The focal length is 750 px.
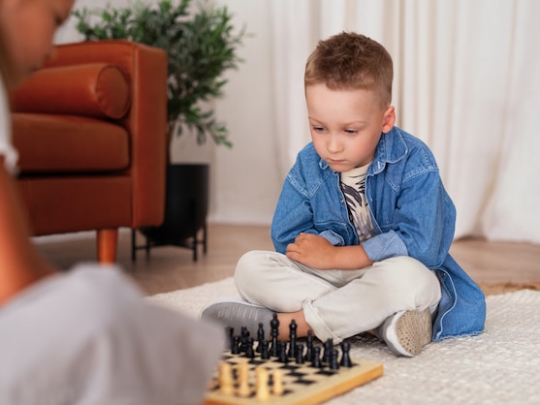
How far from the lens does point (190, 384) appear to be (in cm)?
71

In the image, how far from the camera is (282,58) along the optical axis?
4.00 meters

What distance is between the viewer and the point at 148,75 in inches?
91.6

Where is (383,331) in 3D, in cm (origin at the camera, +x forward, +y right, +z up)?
(139, 21, -24)

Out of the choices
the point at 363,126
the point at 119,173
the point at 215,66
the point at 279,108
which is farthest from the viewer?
the point at 279,108

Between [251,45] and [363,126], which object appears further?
[251,45]

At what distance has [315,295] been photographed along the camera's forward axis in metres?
1.46

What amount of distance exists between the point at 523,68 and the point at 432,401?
2525mm

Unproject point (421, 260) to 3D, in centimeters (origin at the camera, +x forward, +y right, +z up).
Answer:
(145, 29, -11)

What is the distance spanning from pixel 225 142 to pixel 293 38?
3.01 feet

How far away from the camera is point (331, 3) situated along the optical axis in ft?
11.9

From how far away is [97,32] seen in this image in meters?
2.84

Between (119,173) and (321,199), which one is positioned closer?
(321,199)

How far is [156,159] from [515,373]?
1440 mm

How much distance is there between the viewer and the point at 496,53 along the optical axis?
3330 millimetres

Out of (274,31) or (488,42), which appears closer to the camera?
(488,42)

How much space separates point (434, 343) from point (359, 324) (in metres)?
0.19

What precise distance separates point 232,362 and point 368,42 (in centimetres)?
73

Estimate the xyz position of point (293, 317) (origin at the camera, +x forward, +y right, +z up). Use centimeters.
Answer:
(144, 4, -22)

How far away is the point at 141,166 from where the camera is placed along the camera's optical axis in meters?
2.33

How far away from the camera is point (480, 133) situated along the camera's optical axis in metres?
3.41

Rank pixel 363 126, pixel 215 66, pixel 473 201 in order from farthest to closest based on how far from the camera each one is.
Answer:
1. pixel 473 201
2. pixel 215 66
3. pixel 363 126

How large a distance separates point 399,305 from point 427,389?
10.6 inches
